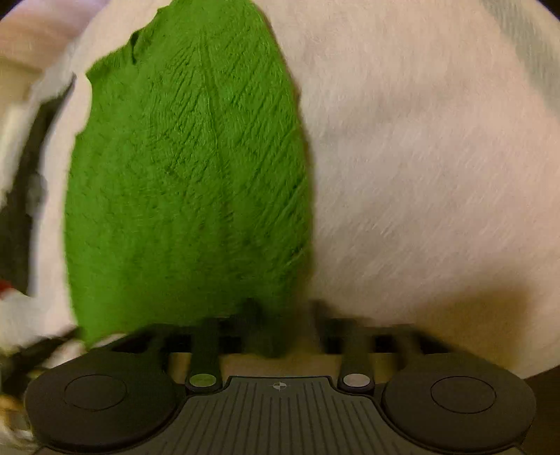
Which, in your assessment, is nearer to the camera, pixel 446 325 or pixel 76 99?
pixel 446 325

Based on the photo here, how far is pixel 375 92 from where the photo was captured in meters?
0.146

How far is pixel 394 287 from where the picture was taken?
0.460ft

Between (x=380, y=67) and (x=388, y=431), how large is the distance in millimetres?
201

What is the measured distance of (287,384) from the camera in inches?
2.42

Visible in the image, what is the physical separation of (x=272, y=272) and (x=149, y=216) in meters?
0.113

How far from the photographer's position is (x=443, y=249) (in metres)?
0.130

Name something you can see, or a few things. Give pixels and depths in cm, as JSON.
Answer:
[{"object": "bedspread", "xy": [420, 175], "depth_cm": 13.6}]

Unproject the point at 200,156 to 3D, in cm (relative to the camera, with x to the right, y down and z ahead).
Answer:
(-5.5, -6.4, 17.3)

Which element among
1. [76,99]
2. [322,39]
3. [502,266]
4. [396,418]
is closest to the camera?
[396,418]

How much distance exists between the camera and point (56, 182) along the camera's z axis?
0.338m

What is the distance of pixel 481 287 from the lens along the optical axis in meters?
0.118

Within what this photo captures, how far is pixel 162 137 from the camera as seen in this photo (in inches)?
7.41

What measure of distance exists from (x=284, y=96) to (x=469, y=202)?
0.134 metres

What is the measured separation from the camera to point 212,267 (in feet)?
0.565

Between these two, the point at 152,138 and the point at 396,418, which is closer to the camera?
the point at 396,418

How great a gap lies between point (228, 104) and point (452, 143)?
0.504 feet

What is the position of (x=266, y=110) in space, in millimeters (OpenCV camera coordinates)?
(-8, -91, 159)
